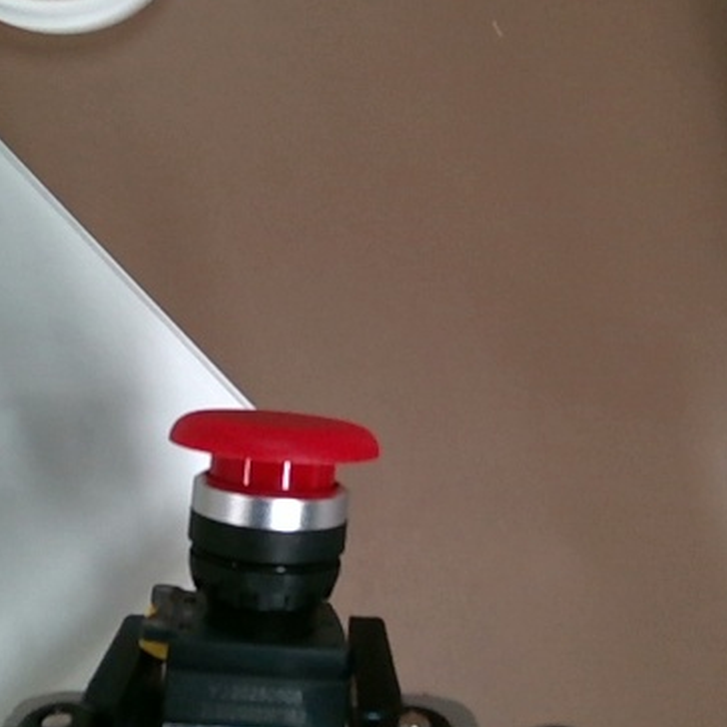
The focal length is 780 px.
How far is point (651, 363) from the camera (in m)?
0.51
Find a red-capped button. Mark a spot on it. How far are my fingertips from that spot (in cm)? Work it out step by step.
Where the fingertips would meet: pixel (258, 663), depth: about 16.4 cm
Red-capped button: pixel (267, 453), depth: about 13.9 cm
Forward = object depth - fingertip depth = 13.9 - 16.4 = -2.5 cm
Right of the fingertips: about 0.3 cm
Down from the fingertips: about -4.7 cm
Total distance = sqrt(forward^2 + right^2 + down^2) = sqrt((-2.5)^2 + 0.3^2 + (-4.7)^2) = 5.3 cm
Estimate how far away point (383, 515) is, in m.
0.47
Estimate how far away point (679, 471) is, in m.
0.51
